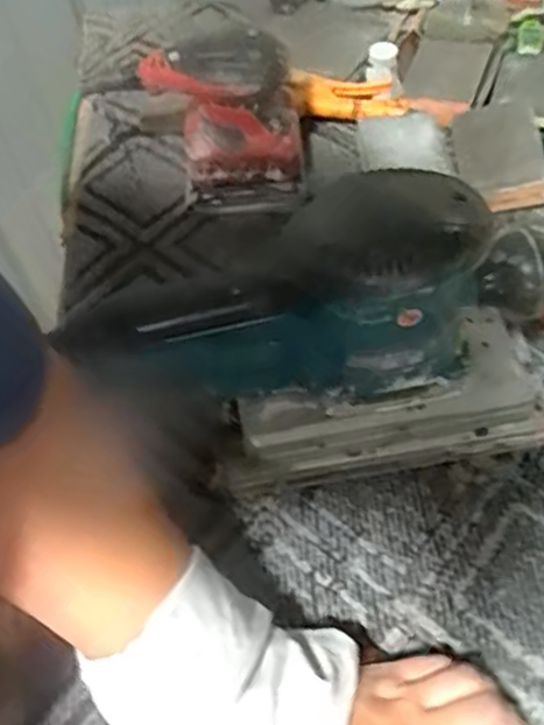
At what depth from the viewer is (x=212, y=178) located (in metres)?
0.650

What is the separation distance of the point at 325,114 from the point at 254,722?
21.64 inches

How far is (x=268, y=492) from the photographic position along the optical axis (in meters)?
0.509

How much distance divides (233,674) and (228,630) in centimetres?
1.9

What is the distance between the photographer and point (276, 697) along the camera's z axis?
35.8cm

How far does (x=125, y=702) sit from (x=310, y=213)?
0.829 feet

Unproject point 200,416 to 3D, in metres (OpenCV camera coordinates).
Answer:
(-0.048, 0.037, 0.524)

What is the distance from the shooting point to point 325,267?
386mm

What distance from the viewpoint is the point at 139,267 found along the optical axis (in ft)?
2.122

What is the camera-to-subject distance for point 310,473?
0.504m

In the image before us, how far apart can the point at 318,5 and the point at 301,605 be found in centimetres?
67.9

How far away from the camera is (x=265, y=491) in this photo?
1.666 feet

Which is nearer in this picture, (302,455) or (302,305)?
(302,305)

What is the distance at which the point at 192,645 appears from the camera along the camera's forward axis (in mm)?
350

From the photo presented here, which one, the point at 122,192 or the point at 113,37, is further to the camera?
the point at 113,37

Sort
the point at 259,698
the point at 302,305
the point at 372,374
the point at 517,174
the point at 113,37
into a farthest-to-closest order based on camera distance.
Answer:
the point at 113,37
the point at 517,174
the point at 372,374
the point at 302,305
the point at 259,698

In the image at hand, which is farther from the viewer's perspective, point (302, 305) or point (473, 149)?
point (473, 149)

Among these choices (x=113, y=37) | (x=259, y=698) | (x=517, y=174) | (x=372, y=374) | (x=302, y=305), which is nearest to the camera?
(x=259, y=698)

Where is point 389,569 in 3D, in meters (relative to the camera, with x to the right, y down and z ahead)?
(0.073, 0.128, 0.474)

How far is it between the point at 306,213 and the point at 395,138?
32.5cm

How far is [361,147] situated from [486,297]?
0.305 m

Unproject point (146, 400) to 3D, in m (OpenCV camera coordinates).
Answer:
(-0.087, 0.026, 0.531)

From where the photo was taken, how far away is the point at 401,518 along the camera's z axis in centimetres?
49.2
